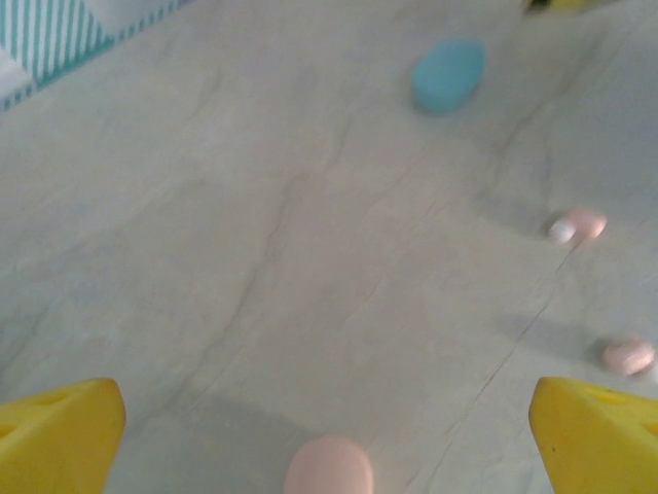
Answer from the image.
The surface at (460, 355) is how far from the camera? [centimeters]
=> ~22.3 centimeters
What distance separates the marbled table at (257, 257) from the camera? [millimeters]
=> ~272 millimeters
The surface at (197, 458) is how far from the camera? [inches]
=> ~8.8 inches
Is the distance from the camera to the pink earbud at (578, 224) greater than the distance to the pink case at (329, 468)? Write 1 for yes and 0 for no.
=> 1
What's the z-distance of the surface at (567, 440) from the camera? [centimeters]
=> ~8.0 centimeters
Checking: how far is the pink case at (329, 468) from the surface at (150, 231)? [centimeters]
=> ~20.6 centimeters
